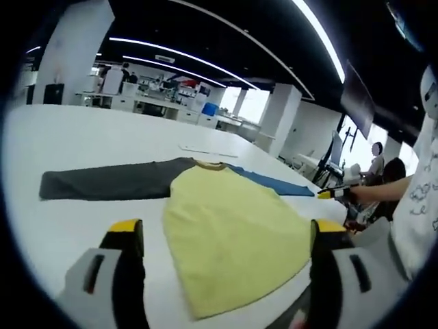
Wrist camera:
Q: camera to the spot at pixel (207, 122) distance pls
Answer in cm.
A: 267.3 centimetres
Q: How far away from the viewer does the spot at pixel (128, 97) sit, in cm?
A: 171.7 centimetres
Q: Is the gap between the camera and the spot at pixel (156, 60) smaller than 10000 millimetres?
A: Yep
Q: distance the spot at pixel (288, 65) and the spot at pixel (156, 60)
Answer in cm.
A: 553.7 centimetres
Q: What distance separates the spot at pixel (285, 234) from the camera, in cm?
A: 27.8 centimetres
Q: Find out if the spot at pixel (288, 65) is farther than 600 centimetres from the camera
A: Nope
